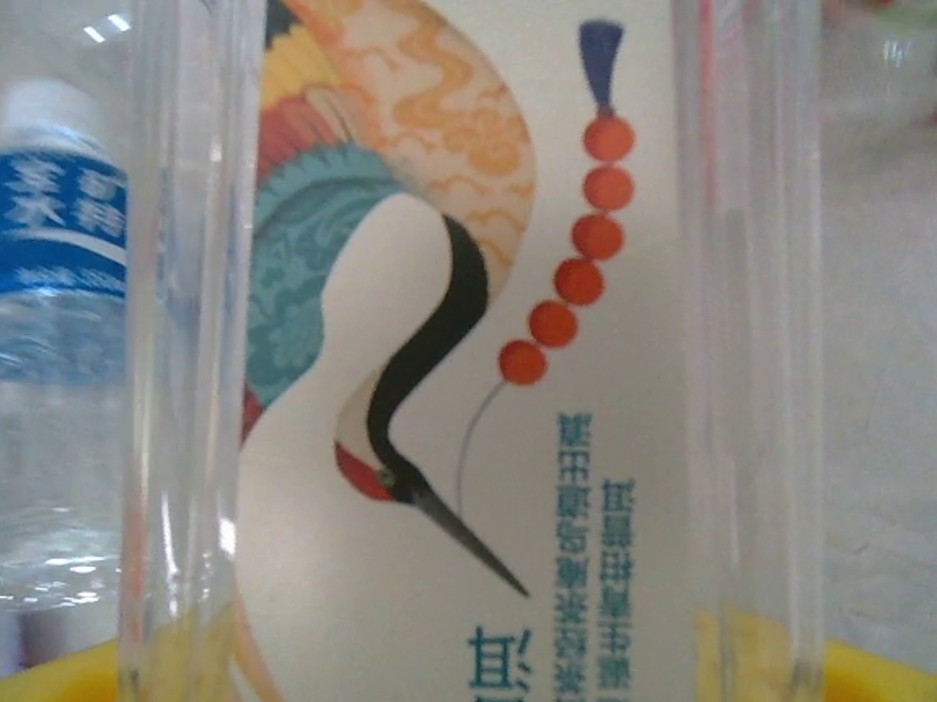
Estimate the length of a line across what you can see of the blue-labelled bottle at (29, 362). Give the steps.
True size ≈ 16.7 cm
Endpoints: (29, 82), (29, 614)
Apparent size = 614 - 82 = 532 px
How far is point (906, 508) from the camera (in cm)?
16.3
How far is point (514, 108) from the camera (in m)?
0.062
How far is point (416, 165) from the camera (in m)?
0.062
